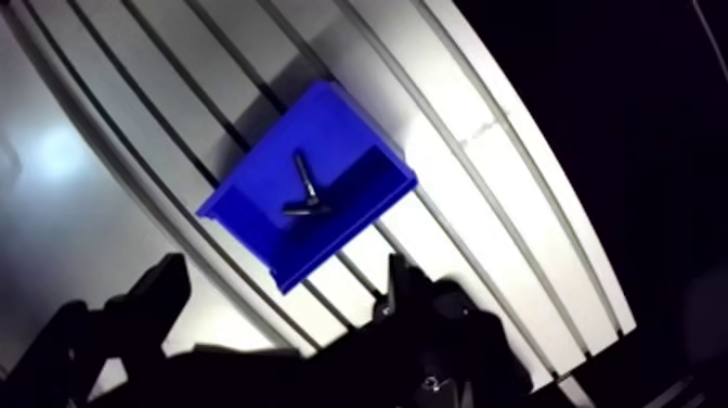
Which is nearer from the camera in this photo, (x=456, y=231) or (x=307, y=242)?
(x=307, y=242)

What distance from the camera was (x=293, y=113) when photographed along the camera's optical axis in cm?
28.1

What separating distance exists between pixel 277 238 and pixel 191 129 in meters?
0.134

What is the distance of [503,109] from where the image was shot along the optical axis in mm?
342

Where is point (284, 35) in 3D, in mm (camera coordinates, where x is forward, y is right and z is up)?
(330, -65, 155)

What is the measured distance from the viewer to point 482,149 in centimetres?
35.8

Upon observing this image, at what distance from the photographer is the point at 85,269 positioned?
0.433 m

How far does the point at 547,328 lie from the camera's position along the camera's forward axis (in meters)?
0.430

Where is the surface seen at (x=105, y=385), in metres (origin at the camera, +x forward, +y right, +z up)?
(0.510, -0.389, -0.261)

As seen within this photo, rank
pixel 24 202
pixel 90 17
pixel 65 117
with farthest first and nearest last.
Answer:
pixel 24 202 → pixel 65 117 → pixel 90 17

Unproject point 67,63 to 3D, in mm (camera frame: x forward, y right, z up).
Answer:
(347, -318, 165)

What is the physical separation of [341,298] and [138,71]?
31.2 centimetres

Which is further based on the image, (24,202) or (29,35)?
(24,202)

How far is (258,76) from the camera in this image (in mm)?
351

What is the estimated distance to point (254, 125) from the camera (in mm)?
364

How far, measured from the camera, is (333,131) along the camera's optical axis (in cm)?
35.8

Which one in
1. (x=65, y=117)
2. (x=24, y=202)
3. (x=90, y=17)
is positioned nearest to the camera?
(x=90, y=17)

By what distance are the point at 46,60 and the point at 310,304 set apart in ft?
1.350

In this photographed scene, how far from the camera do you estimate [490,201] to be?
38.5 centimetres

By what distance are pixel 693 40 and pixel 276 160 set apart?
140.7cm

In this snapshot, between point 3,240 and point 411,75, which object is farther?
point 3,240

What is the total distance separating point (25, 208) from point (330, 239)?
414 mm

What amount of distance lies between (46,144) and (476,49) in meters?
0.464
